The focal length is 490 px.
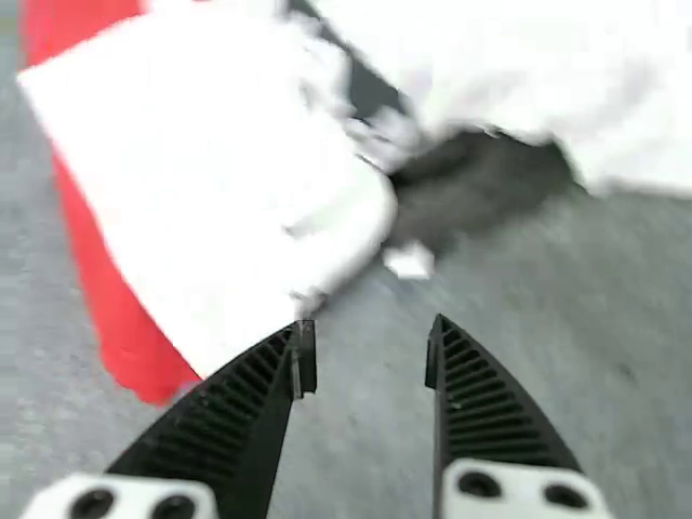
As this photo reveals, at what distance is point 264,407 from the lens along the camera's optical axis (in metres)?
0.099

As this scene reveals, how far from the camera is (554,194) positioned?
0.219m

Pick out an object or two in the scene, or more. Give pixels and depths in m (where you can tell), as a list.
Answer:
- tangled red shirt (109, 314)
- crumpled white fabric shirt (217, 184): 0.207 m

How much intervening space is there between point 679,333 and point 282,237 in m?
0.186

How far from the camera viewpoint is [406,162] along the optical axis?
0.215m

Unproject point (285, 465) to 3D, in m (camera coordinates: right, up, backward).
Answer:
(-0.023, -0.103, -0.240)

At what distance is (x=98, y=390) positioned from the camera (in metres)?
0.240

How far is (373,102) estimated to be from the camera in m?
0.211

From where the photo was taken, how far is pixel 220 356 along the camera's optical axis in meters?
0.209

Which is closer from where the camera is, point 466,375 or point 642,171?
point 466,375

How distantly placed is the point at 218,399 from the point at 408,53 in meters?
0.167

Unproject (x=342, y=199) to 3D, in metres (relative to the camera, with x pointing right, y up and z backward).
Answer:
(0.004, 0.023, -0.208)

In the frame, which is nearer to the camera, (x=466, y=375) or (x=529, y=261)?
(x=466, y=375)

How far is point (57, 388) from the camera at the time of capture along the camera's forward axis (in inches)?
9.48

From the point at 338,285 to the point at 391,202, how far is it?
0.045 m

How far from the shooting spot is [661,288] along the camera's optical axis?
22.3cm

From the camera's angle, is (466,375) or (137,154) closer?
(466,375)

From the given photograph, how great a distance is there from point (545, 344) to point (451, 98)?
0.119 metres
